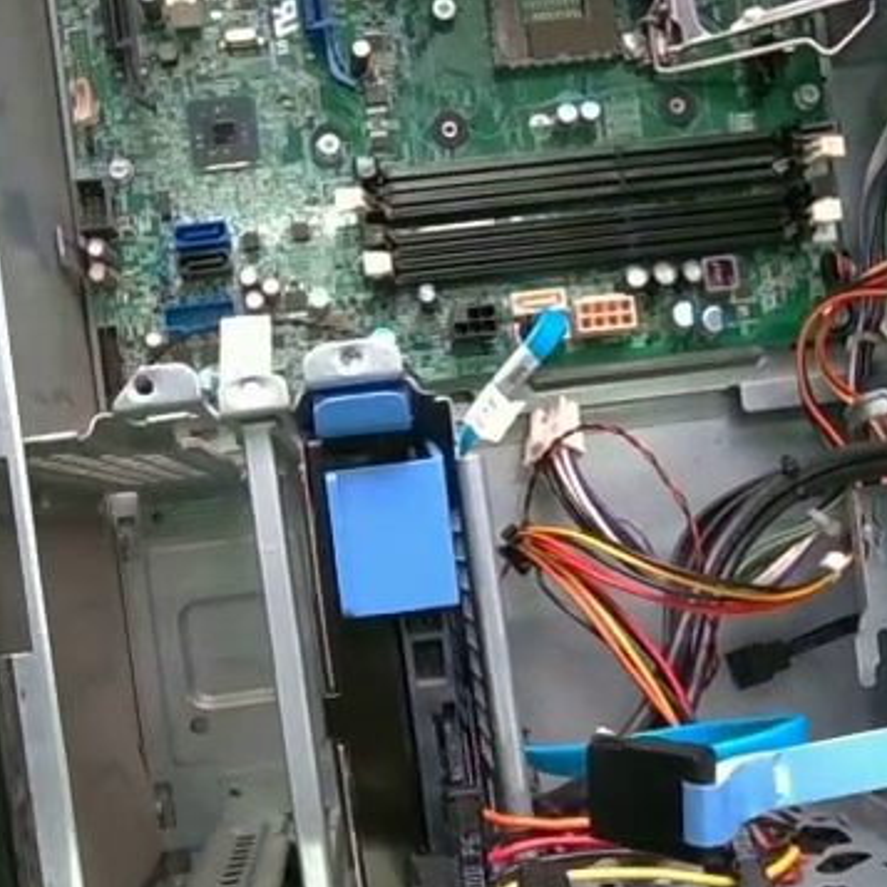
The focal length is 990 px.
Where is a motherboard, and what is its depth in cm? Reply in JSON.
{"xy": [351, 127], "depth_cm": 31.4}
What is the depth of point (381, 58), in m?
0.32
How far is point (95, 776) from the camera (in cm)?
26.0
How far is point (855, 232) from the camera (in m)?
0.33
